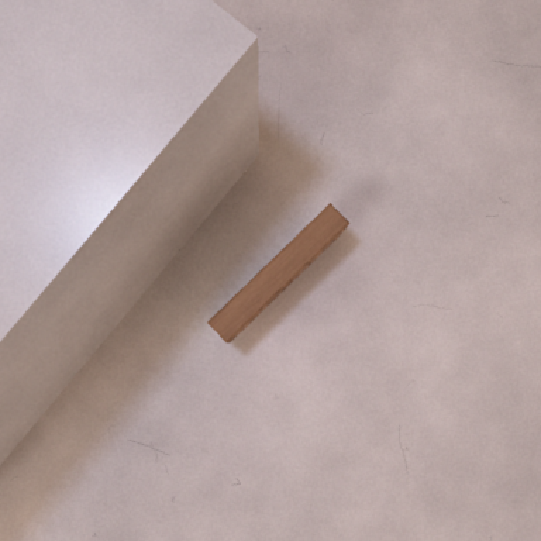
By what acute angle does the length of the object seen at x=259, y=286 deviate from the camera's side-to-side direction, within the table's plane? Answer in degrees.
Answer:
44
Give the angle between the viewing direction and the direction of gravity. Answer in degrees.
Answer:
6
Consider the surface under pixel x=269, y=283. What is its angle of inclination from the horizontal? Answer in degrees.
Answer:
0
